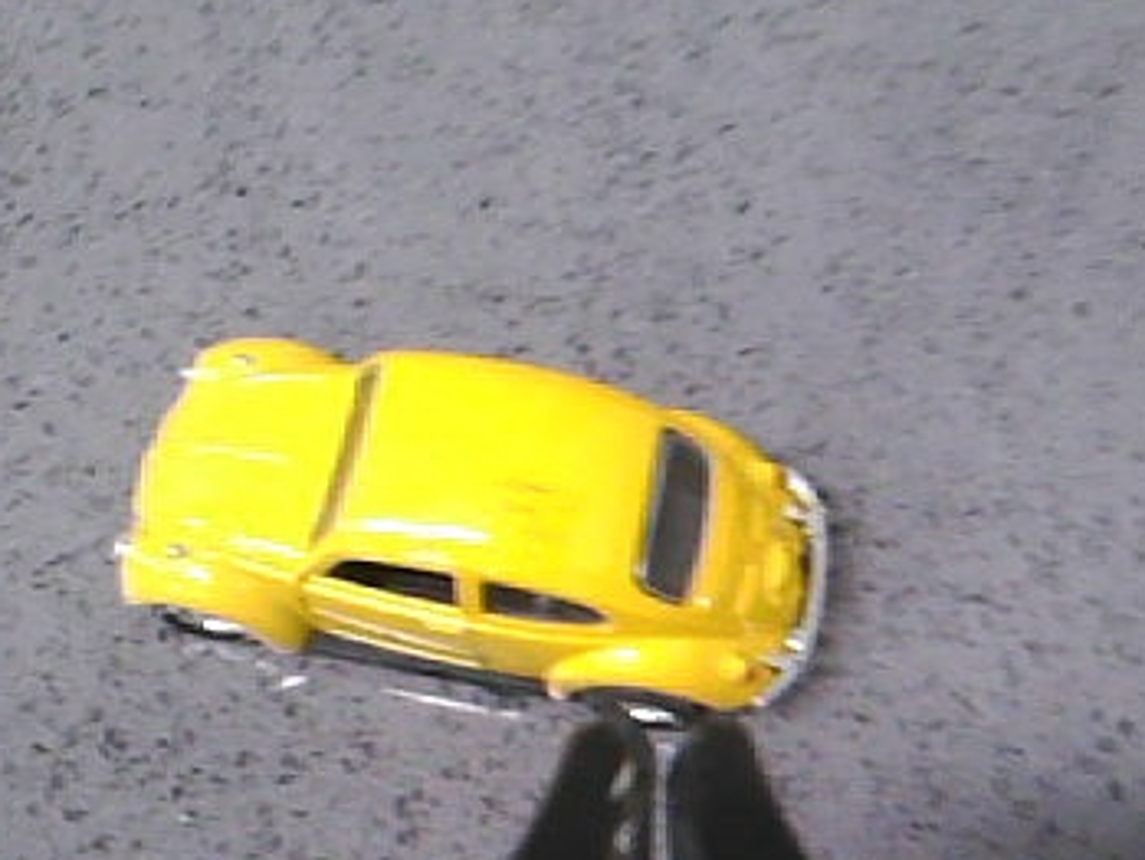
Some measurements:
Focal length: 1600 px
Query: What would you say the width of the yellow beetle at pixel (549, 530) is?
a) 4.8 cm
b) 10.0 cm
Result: a
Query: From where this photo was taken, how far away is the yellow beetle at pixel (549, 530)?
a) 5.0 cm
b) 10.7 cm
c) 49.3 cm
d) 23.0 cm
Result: d
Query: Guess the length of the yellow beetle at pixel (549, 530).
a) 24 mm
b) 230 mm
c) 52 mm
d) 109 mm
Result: d
